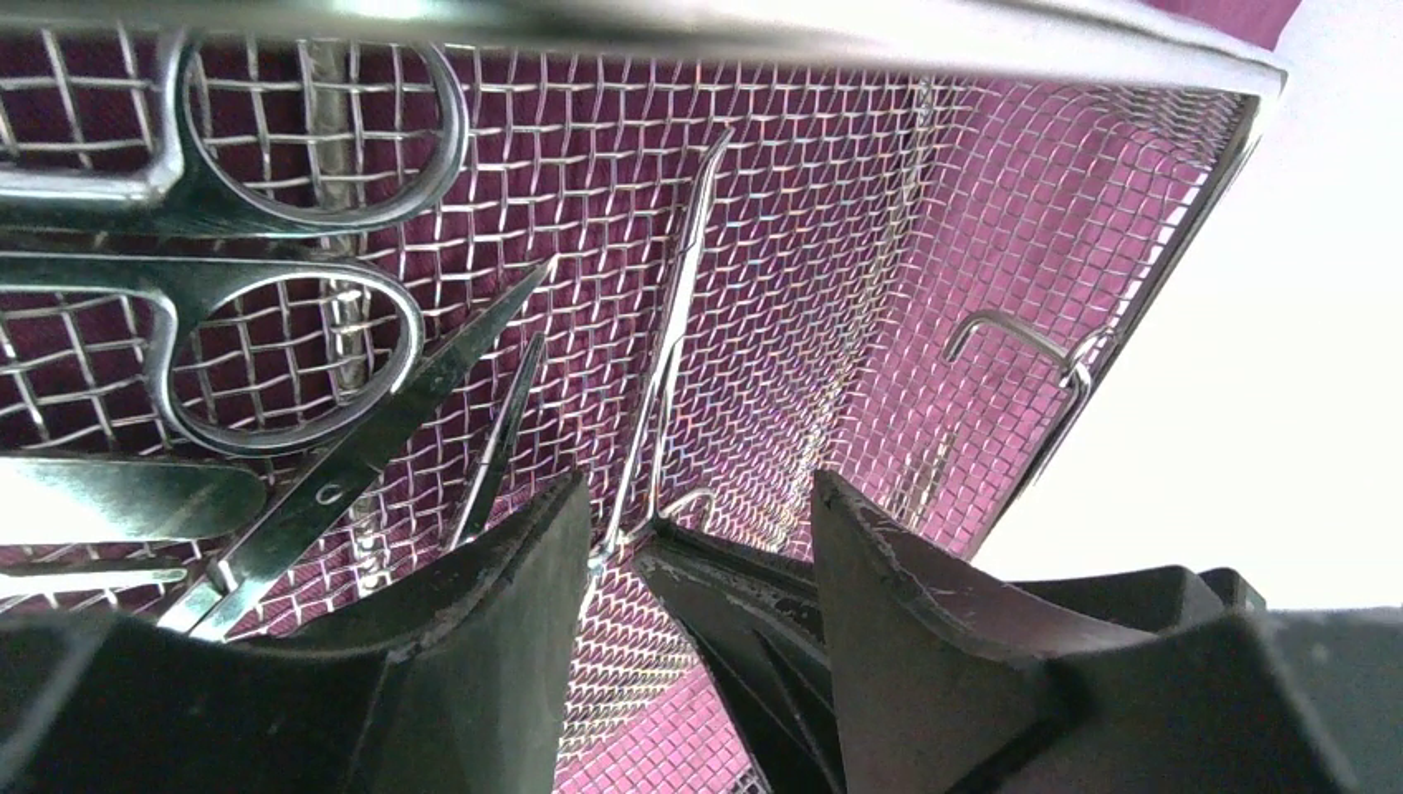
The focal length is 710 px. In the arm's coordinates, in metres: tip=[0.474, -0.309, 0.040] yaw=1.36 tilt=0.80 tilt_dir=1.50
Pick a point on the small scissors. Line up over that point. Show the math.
Small scissors: at (182, 285)
Spot straight below the gripper: (633, 435)
Gap right in the image ≈ -0.060 m
Gap up in the image ≈ 0.076 m
Image right, in the arm's axes = (cos(yaw), sin(yaw)) = (cos(1.36), sin(1.36)) = (0.209, 0.978)
Image up, in the arm's axes = (-sin(yaw), cos(yaw)) = (-0.978, 0.209)
Move = gap right * image right + gap up * image up = -0.060 * (0.209, 0.978) + 0.076 * (-0.978, 0.209) = (-0.087, -0.043) m
Target = tip + move = (0.474, -0.309) + (-0.087, -0.043) = (0.387, -0.352) m
Distance to move = sqrt((-0.087)^2 + (-0.043)^2) = 0.097 m
Lined up before the move (within 0.02 m)? 0.097 >= 0.02, so no
